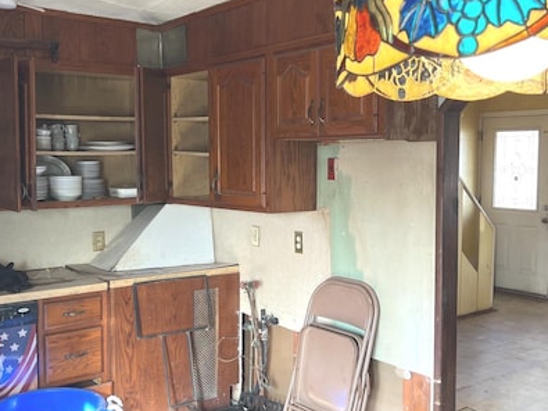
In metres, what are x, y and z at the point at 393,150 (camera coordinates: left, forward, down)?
(-0.56, 3.00, -0.26)

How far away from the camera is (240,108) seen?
344cm

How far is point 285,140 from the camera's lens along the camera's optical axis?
10.8 feet

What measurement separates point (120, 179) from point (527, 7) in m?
3.68

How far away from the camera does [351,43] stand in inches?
40.6

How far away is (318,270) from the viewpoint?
343cm

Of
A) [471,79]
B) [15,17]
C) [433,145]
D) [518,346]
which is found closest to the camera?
[471,79]

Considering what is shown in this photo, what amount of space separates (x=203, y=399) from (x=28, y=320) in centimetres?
115

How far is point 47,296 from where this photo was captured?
11.1 ft

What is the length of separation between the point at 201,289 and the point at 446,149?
1.75m

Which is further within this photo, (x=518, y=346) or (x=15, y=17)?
(x=518, y=346)

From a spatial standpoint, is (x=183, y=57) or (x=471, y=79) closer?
(x=471, y=79)

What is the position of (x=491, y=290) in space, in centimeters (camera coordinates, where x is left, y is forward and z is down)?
(-224, 660, 88)

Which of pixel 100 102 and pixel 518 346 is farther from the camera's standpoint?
pixel 518 346

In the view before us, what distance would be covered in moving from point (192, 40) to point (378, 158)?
4.75 ft

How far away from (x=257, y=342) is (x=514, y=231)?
454cm

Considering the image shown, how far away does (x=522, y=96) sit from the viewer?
7.00m

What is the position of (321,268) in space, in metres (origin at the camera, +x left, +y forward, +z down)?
(-0.25, 3.42, 0.34)

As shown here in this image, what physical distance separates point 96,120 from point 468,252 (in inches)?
167

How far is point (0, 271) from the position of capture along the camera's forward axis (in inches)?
136

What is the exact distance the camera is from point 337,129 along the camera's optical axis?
287cm

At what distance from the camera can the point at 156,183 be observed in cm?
402

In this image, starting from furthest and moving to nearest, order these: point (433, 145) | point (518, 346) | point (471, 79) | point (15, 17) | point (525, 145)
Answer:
point (525, 145), point (518, 346), point (15, 17), point (433, 145), point (471, 79)
